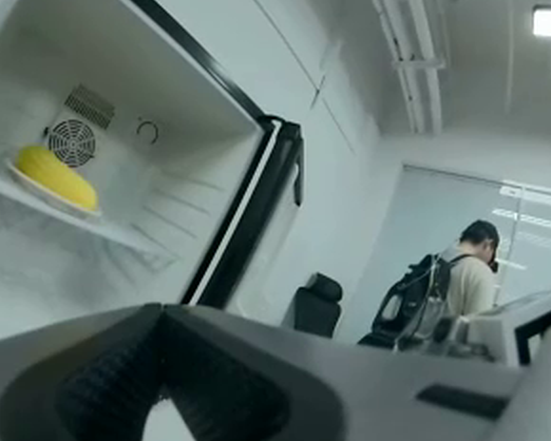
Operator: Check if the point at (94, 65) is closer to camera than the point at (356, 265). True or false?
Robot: true
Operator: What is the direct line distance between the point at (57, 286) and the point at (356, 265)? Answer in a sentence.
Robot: They're about 286.5cm apart.
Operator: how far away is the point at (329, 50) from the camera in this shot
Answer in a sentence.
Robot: Its depth is about 181.8cm.
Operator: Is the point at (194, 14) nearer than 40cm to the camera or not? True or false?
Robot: false
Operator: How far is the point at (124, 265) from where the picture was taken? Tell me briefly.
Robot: Around 45.9cm.
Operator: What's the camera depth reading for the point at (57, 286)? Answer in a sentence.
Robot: That's 41.2cm.
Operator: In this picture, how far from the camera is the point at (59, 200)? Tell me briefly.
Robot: Around 25.6cm.
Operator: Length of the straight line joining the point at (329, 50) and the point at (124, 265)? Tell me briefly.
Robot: Close to 194.3cm.
